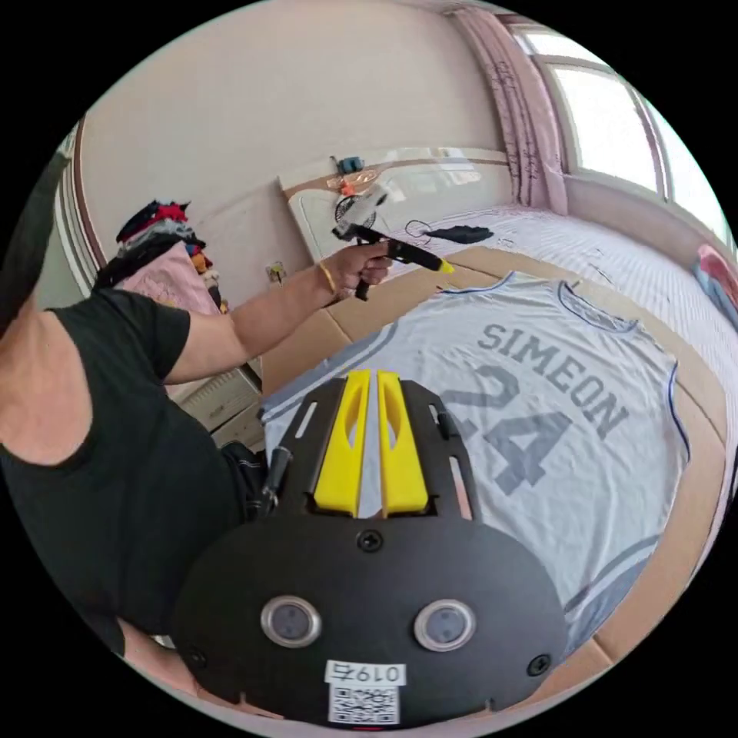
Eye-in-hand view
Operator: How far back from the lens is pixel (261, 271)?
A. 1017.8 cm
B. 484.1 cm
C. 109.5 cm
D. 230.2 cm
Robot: C
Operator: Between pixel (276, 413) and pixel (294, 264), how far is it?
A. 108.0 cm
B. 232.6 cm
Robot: A
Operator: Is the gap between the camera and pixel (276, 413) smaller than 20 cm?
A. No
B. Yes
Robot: A
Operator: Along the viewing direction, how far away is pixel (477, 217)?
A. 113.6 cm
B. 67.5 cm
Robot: A
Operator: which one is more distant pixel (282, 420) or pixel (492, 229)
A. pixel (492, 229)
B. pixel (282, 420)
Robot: A
